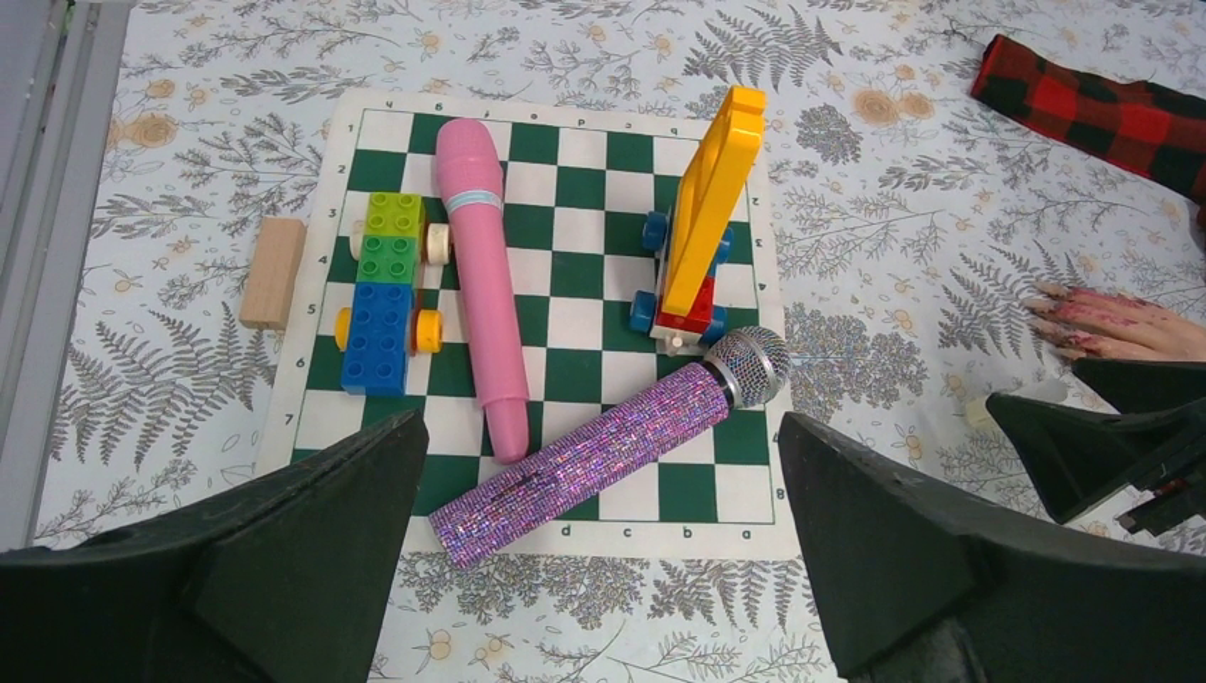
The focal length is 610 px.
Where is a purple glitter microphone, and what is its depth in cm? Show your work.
Position in the image: (521, 498)
Opposite edges: (442, 544), (784, 346)
Size in pixels = √((784 − 442)² + (544 − 346)²) = 395 px
Real size ≈ 22.9 cm
Distance = focal length × real size / size in pixels = 610 × 22.9 / 395 = 35.4 cm
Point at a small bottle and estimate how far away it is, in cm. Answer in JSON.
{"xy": [1048, 384], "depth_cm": 43.8}
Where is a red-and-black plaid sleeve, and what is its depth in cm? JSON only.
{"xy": [1132, 124], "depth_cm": 52.9}
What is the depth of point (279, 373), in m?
0.380
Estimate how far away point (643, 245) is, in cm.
43.6
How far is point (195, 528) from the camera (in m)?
0.077
